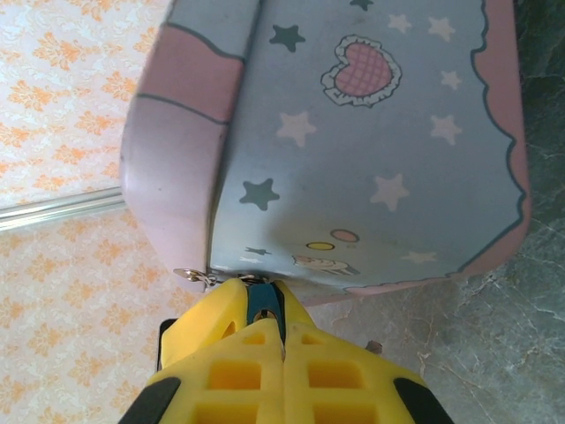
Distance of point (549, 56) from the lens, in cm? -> 10.4
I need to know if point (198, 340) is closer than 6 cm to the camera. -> no
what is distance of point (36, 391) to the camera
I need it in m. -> 0.591
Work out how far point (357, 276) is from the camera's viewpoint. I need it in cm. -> 10.2
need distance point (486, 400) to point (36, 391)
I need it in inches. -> 28.1
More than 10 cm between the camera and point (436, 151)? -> no
